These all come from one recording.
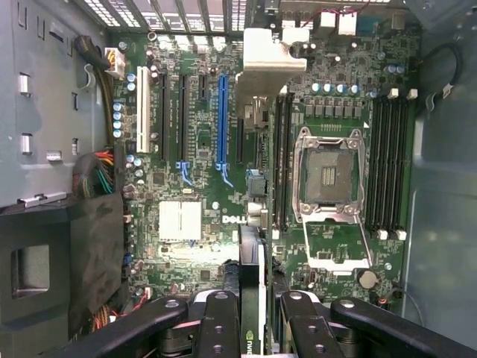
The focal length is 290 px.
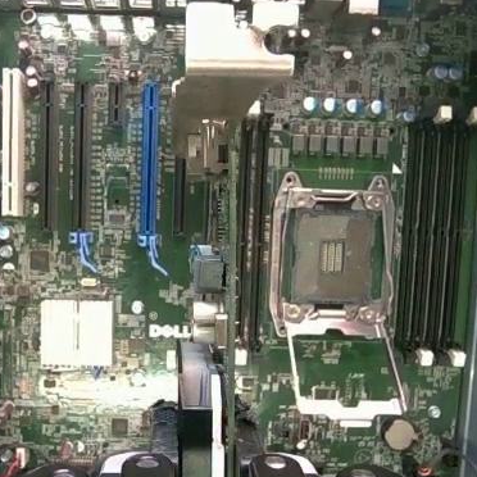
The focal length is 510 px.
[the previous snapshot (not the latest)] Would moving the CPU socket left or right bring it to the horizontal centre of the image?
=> Left
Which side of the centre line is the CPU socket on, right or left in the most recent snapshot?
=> Right
